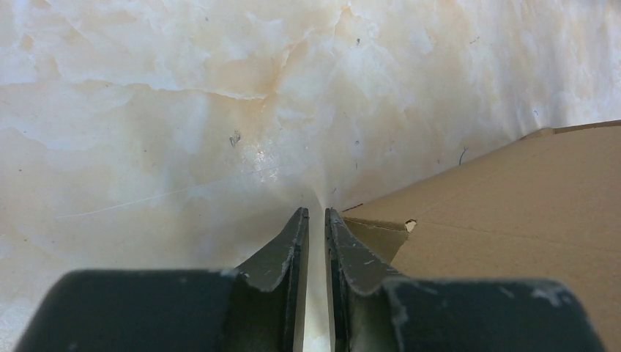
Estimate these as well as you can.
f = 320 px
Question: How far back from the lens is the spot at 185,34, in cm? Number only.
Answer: 12.6

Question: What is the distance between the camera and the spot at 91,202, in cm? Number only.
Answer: 11.1

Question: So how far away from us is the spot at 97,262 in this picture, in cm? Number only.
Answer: 11.2

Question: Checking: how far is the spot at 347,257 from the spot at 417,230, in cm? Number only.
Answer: 4.8

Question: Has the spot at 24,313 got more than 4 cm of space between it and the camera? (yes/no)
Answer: Yes

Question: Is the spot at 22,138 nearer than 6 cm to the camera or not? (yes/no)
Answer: No

